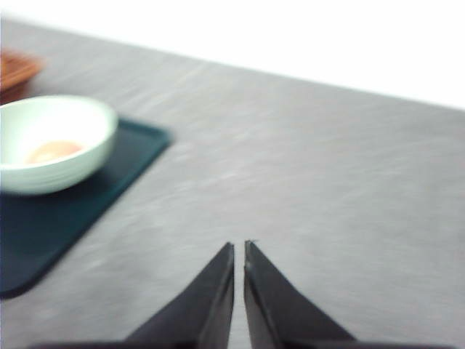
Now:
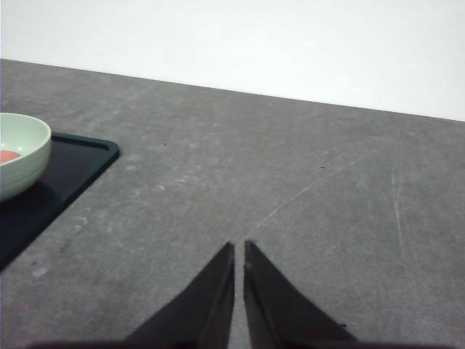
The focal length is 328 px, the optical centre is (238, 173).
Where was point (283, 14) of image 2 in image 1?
out of view
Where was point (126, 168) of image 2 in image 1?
[177, 158]
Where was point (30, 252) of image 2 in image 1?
[87, 242]
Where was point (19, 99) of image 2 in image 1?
[76, 76]
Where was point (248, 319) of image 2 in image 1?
on the gripper
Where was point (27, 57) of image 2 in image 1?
[83, 30]
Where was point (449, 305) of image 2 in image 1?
out of view
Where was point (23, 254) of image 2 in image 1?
[80, 243]
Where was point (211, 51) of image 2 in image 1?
[265, 32]
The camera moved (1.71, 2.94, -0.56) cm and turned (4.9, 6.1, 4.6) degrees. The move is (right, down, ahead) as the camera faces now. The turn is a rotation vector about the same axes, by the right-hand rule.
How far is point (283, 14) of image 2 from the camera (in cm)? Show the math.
Same point in image 1: out of view, so can't triangulate
Depth by eye ≈ 63.1 cm
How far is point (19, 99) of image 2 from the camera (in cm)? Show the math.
Same point in image 1: (76, 76)
Lens distortion: small
Corrected for the turn = (76, 76) rotated by (-4.9, -6.1, -4.6) degrees = (27, 116)
Parallax in y = 116 − 99 = 17 px
Pixels from centre = 116 − 173 = -57 px
Depth = (focal length × move down − pixels from centre × move ahead) / parallax = (328 × 2.94 − (-57) × (-0.56)) / 17 = (964.32 − 31.92) / 17 = 932.4 / 17 = 54.8 cm
